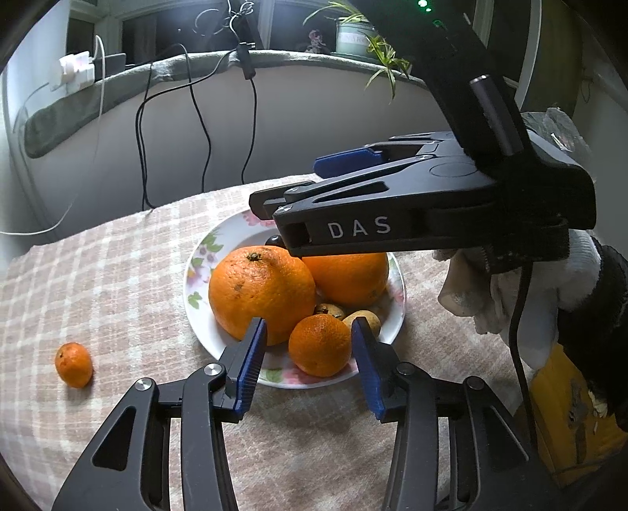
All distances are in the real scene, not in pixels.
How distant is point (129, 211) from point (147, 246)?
23.7 cm

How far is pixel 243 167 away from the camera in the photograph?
0.437 metres

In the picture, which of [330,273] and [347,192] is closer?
[347,192]

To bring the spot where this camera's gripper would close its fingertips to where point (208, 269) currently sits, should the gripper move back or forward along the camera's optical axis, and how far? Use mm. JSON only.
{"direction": "forward", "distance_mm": 57}

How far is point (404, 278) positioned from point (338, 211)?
187mm

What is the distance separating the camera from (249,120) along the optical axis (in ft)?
1.230

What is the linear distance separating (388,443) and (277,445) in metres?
0.078

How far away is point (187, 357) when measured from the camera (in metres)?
0.159

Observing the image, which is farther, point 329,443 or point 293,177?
point 293,177

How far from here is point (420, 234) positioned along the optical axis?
0.225ft

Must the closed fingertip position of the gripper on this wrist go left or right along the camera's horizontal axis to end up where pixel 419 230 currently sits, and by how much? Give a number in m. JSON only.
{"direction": "right", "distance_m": 0.034}

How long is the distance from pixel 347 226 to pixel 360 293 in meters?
0.095

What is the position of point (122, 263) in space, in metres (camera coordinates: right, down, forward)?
(-0.204, 0.003, 0.206)

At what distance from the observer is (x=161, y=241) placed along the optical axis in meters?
0.235

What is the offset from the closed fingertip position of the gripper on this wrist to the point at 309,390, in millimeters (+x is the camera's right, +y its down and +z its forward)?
(1, 56, 23)

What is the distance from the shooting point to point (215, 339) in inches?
5.73

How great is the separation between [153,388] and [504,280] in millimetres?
154

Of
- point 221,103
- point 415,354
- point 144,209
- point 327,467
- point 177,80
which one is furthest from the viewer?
point 144,209

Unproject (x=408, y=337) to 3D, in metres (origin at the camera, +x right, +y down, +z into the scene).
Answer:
(0.085, 0.066, 0.189)

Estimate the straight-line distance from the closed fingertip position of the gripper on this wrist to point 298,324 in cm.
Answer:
0.9

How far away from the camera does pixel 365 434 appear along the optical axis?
133mm

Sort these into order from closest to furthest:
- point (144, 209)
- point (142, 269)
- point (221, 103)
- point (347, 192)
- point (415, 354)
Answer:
point (347, 192), point (415, 354), point (142, 269), point (221, 103), point (144, 209)

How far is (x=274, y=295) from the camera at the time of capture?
137mm

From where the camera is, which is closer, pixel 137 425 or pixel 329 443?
pixel 137 425

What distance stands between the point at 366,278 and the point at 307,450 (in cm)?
12.5

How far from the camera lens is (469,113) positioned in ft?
0.166

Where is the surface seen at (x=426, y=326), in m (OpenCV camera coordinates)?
(0.107, 0.060, 0.197)
